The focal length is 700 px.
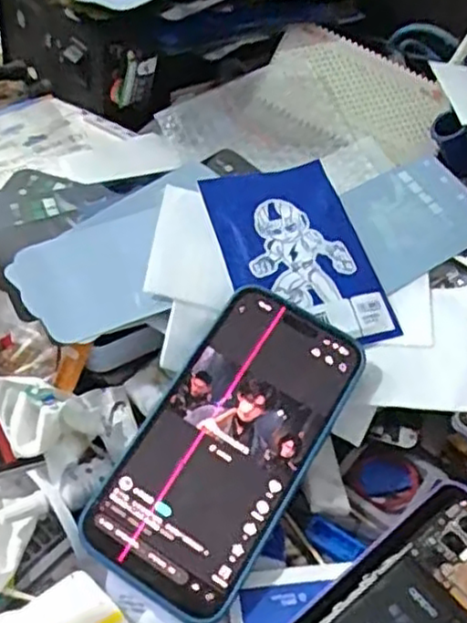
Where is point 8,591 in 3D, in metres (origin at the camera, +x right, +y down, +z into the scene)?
(-0.103, 0.128, 0.323)

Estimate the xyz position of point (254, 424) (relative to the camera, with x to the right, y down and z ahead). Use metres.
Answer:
(0.010, 0.058, 0.362)

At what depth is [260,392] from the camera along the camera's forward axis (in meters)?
0.371

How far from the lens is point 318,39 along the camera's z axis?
21.38 inches

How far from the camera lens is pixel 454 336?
1.326 feet

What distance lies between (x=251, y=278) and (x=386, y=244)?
96 mm

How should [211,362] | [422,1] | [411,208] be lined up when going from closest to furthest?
[211,362]
[411,208]
[422,1]

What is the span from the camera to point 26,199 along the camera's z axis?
43.6 centimetres

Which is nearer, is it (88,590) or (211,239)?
(88,590)

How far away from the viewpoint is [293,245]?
0.426m

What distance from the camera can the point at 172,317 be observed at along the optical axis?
39.0 centimetres

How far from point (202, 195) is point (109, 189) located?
6.5 centimetres

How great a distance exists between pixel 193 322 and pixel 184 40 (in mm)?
232

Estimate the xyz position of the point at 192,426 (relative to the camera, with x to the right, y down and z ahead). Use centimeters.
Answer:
(-2.1, 5.9, 36.1)

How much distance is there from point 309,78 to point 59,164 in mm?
191

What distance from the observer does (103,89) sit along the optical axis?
524mm

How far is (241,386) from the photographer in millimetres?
371

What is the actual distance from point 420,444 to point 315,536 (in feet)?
0.282

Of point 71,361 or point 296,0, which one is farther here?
point 296,0

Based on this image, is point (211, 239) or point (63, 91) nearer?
point (211, 239)

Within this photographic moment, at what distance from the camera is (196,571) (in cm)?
33.1

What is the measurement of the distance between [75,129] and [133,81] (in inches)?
2.24

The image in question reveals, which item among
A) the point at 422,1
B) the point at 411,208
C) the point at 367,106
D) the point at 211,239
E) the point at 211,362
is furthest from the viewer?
the point at 422,1
